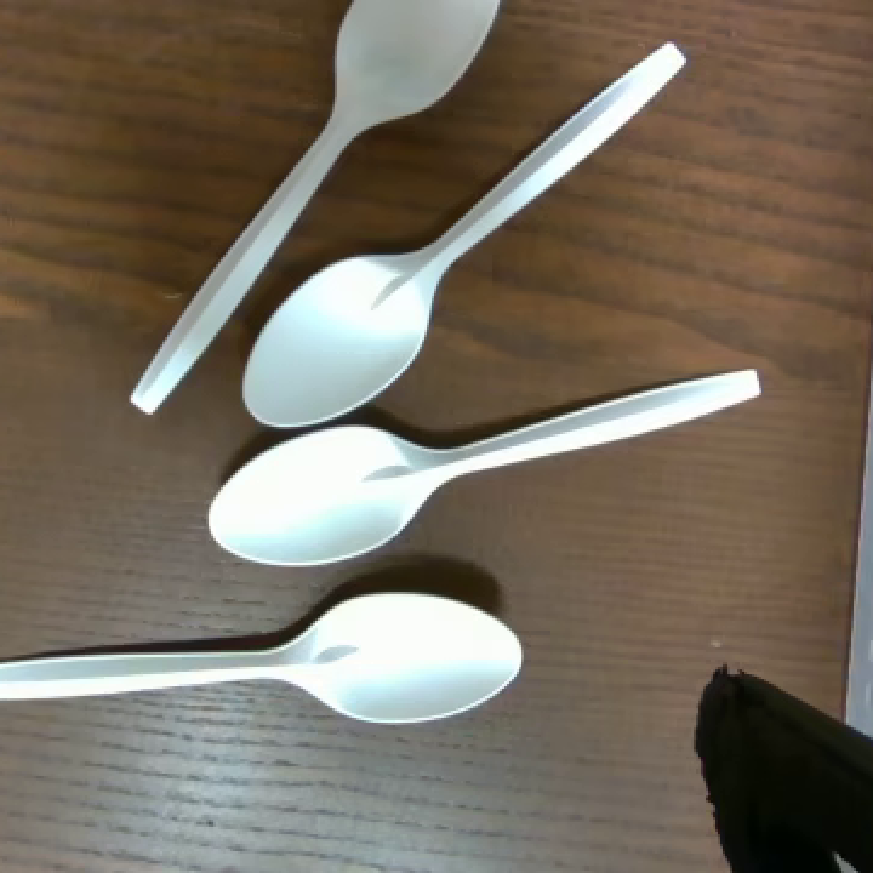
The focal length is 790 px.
The separation between the fingertips and the large spoon at (401, 658) measures 13 cm.
